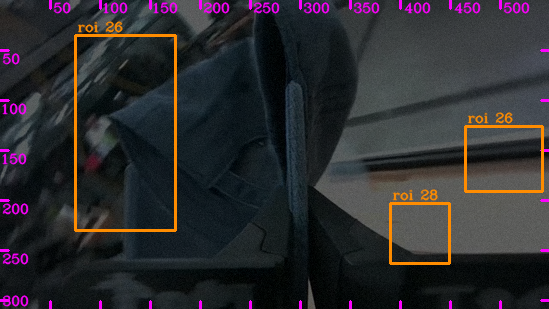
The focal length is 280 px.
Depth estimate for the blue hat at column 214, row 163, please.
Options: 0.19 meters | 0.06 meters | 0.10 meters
0.19 meters
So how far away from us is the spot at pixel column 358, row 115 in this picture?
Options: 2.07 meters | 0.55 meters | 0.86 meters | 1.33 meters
2.07 meters
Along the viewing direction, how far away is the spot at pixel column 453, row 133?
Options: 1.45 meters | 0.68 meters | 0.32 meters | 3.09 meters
1.45 meters
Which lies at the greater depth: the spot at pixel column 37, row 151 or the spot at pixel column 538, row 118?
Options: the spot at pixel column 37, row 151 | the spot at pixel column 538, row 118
the spot at pixel column 37, row 151
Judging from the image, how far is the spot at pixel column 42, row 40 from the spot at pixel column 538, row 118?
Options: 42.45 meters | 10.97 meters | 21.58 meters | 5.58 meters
5.58 meters
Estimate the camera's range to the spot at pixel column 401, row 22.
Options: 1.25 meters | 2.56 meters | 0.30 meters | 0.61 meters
2.56 meters
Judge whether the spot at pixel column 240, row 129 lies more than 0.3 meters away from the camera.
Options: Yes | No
No
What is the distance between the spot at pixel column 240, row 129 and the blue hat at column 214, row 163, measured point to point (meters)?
0.03 meters
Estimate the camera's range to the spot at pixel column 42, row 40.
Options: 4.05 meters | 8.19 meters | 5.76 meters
4.05 meters
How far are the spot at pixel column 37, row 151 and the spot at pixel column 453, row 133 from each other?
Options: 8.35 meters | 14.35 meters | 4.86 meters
4.86 meters
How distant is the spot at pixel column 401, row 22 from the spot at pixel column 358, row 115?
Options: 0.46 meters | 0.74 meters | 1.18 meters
1.18 meters
